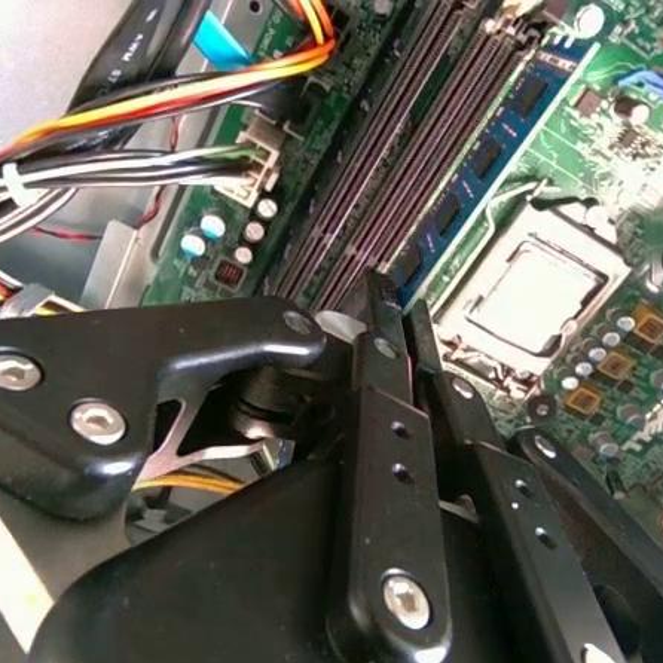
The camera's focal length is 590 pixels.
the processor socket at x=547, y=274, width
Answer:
5.5 cm or so.
